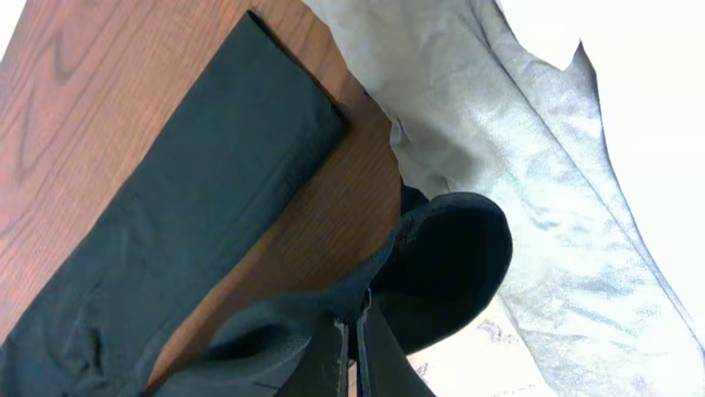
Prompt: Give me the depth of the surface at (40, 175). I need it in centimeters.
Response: approx. 39.9cm

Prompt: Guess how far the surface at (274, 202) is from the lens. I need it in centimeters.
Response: approx. 28.9cm

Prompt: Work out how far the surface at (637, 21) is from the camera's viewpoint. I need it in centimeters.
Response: approx. 15.9cm

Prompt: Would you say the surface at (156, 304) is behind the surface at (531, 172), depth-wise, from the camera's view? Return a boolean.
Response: true

